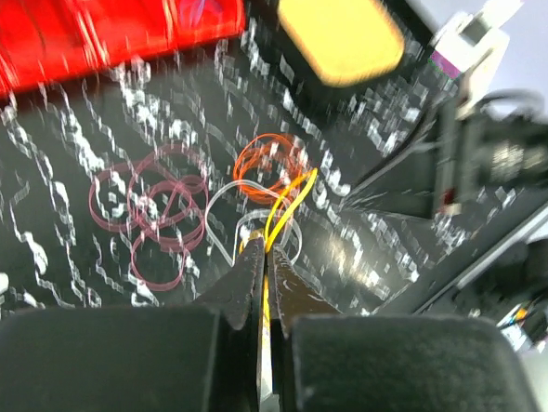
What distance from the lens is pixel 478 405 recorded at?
2.9cm

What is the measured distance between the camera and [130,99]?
543mm

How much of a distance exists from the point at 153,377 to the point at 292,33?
61.2cm

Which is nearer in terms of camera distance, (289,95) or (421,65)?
(289,95)

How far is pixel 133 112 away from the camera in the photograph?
1.760 ft

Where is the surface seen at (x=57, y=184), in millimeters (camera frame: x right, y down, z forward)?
(-288, -28, 476)

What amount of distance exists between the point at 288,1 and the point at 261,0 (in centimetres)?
4.6

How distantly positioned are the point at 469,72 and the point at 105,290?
0.448 meters

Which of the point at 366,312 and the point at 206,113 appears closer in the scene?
the point at 366,312

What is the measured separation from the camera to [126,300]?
449 mm

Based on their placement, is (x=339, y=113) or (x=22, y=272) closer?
(x=22, y=272)

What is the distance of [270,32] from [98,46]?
27.5 centimetres

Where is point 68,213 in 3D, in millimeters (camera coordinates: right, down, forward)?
(-268, 10, 467)

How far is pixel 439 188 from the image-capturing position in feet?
0.922

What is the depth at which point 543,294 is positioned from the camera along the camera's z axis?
48.8 cm

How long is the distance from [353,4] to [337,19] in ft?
0.179

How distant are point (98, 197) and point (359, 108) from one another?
1.472 ft

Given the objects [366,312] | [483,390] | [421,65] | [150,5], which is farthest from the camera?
[421,65]

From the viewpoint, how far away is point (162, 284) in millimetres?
465

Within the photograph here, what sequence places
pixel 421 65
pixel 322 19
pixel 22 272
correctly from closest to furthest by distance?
pixel 22 272 → pixel 322 19 → pixel 421 65

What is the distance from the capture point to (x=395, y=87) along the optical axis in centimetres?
67.8

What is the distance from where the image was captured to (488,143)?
27.5 centimetres

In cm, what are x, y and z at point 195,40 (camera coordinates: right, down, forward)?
(-12.9, -27.1, 58.8)
